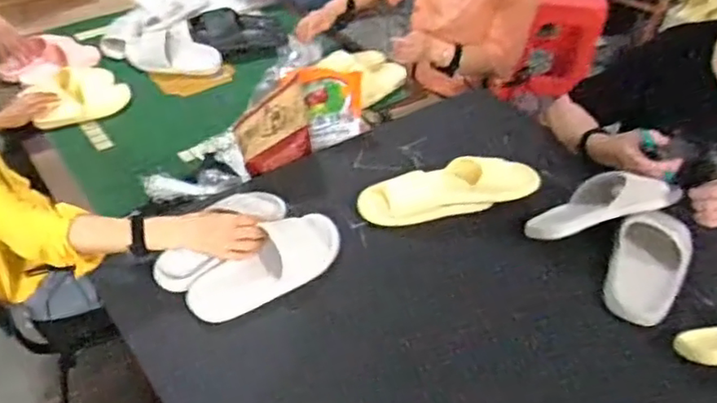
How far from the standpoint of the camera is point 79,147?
4.301 ft

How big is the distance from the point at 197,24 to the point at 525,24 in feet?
2.90

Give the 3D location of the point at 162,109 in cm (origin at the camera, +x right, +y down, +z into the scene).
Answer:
(-50.3, -23.4, 148.2)

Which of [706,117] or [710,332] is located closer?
[710,332]

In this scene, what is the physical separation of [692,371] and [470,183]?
0.44m

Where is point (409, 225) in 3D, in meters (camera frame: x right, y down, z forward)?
(0.086, 0.046, 1.102)

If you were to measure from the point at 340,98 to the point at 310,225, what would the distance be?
35.9 centimetres

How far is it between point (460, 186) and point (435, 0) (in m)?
0.78

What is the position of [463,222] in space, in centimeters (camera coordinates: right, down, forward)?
(18.1, 4.2, 111.0)

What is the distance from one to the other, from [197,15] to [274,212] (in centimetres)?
95.4

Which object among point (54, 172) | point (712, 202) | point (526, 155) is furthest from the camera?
point (526, 155)

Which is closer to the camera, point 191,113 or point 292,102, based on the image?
point 292,102

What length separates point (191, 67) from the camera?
1621 millimetres

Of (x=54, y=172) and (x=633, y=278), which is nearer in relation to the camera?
(x=633, y=278)

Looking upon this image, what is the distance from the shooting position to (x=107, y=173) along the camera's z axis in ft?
4.17

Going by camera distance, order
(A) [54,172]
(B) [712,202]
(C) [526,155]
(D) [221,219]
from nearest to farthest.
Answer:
(D) [221,219], (B) [712,202], (A) [54,172], (C) [526,155]

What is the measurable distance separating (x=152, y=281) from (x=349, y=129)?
570 millimetres

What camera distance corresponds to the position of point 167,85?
1527mm

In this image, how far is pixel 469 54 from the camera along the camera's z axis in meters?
1.62

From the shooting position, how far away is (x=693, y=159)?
4.226 ft

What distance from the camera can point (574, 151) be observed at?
1.27m

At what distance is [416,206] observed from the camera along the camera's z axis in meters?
1.11

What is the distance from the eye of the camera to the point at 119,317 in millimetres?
928
